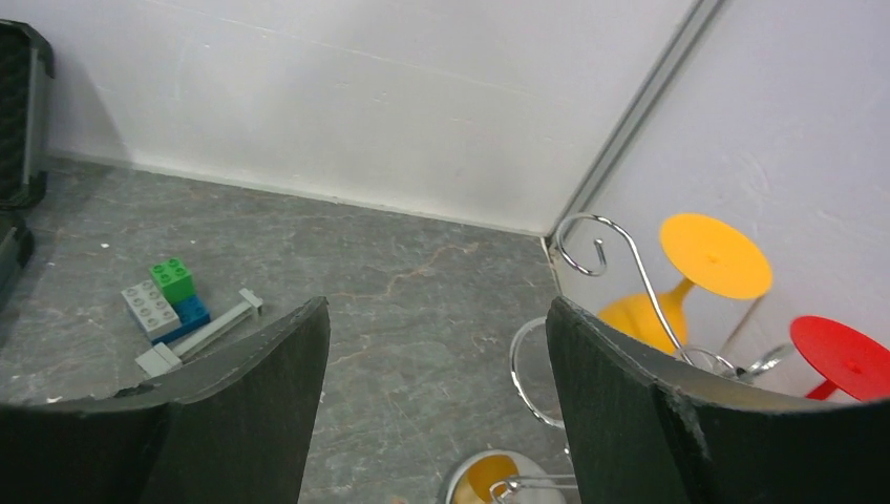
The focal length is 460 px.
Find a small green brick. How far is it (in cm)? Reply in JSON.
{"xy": [171, 275], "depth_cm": 49.8}
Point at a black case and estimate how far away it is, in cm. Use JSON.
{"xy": [26, 51], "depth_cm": 51.4}
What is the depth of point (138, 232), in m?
0.590
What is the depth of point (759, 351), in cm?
43.2
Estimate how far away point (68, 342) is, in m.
0.476
